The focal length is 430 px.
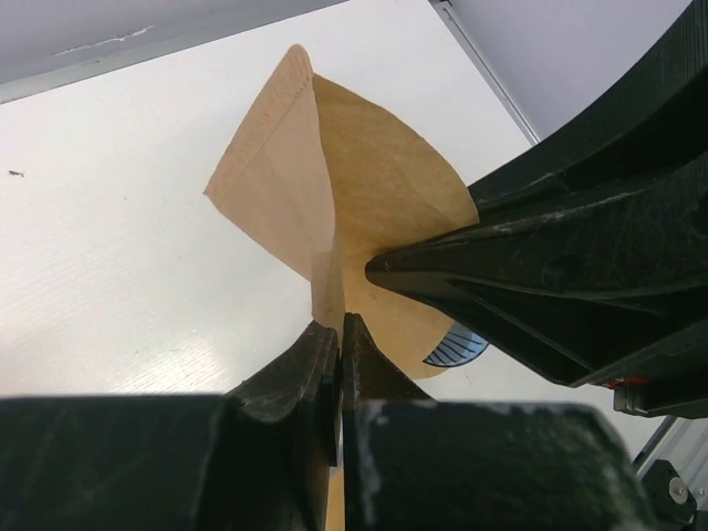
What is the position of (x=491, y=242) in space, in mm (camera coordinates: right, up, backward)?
(35, 7, -113)

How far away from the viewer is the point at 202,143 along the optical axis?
45.9cm

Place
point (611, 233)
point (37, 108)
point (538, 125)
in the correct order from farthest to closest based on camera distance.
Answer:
1. point (538, 125)
2. point (37, 108)
3. point (611, 233)

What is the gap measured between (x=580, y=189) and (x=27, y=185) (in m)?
0.464

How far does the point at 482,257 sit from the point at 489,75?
0.639 m

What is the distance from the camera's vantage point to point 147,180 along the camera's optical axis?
16.90 inches

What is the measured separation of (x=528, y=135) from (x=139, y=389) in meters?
0.605

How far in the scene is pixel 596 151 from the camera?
0.095m

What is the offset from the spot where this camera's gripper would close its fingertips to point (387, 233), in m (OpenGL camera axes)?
(0.014, 0.027, 0.013)

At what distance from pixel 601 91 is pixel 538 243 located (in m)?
0.607

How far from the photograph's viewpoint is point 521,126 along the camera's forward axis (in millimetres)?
647

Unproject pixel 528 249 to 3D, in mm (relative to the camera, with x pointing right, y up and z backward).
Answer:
(40, 5, -103)

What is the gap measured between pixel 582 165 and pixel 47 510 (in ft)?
0.353

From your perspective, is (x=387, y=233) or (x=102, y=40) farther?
(x=102, y=40)

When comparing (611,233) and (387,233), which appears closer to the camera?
(611,233)

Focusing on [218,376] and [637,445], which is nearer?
[218,376]

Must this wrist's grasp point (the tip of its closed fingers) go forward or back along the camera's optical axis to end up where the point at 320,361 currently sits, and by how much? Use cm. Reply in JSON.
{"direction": "back", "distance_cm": 5.3}

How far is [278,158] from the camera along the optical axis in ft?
0.399

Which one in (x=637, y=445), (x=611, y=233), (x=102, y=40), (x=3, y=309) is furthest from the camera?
(x=637, y=445)

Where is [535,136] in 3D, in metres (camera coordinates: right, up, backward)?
(0.271, 0.203, -0.657)

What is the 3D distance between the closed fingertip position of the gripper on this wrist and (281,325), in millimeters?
295

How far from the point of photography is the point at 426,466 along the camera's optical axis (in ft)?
0.100

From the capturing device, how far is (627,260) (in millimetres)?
78

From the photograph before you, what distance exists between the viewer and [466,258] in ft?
0.386

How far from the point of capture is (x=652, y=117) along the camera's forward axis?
0.277 ft

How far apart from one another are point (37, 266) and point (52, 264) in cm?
1.2

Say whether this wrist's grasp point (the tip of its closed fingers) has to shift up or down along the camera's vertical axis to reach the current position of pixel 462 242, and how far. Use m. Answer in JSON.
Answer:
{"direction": "up", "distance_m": 0.024}
